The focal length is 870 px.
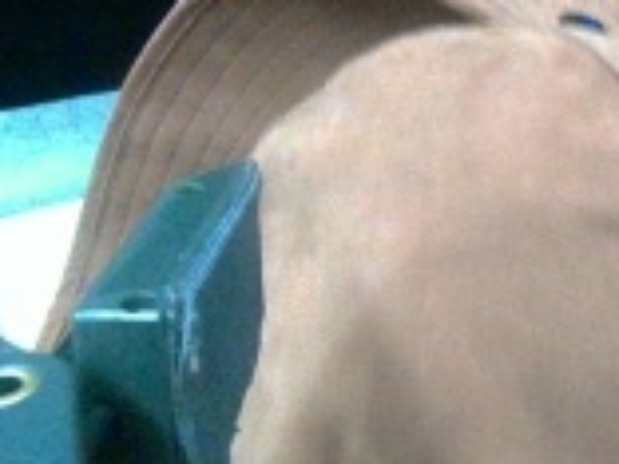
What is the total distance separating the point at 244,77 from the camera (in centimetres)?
29.4

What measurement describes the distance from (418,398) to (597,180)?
5.1 centimetres

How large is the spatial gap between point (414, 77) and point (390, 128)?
0.014 meters

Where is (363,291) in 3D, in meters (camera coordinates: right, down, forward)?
(0.010, 0.011, 0.156)

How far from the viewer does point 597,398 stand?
0.140m

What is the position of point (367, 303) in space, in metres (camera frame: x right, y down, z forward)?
(0.011, 0.013, 0.155)

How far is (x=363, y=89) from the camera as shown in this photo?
19.3 cm

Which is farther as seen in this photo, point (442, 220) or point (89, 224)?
point (89, 224)

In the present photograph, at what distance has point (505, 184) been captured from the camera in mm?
155

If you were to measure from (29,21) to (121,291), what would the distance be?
1078mm

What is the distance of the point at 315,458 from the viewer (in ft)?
0.515

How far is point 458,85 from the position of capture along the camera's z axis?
175 mm

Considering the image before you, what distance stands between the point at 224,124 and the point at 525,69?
153 mm

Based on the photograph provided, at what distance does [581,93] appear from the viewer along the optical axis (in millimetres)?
165

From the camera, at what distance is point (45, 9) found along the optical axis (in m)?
1.077

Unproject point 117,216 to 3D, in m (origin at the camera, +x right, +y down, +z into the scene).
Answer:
(-0.068, -0.006, 0.317)

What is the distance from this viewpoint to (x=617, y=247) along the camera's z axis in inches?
5.74

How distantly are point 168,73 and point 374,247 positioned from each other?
159mm

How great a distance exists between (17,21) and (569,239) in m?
1.039
